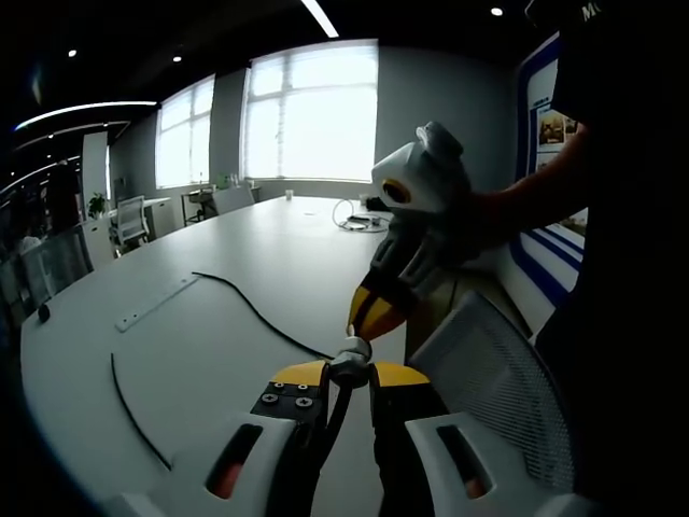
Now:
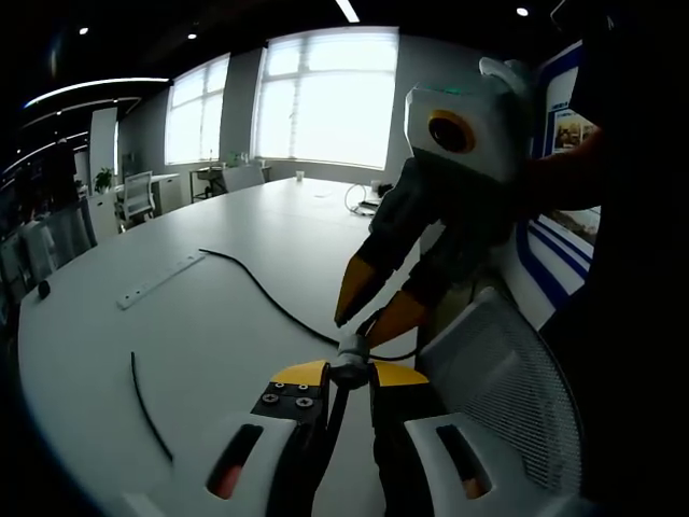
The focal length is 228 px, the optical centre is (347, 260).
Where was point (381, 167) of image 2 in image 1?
[369, 180]
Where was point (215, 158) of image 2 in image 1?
[206, 181]
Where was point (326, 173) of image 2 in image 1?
[315, 190]
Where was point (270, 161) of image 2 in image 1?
[259, 181]
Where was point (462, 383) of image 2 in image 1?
[451, 388]
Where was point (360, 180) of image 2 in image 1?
[348, 195]
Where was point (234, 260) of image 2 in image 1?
[226, 281]
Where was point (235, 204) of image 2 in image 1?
[226, 226]
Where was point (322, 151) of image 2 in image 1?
[310, 168]
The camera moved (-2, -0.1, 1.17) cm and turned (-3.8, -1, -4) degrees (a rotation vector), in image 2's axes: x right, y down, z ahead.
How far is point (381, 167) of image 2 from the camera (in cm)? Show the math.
In image 1: (369, 180)
Lens distortion: too large to triangulate
Depth by eye ~ 236.3 cm
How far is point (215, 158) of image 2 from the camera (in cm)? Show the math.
In image 1: (206, 181)
Lens distortion: too large to triangulate
Depth by eye ~ 292.6 cm
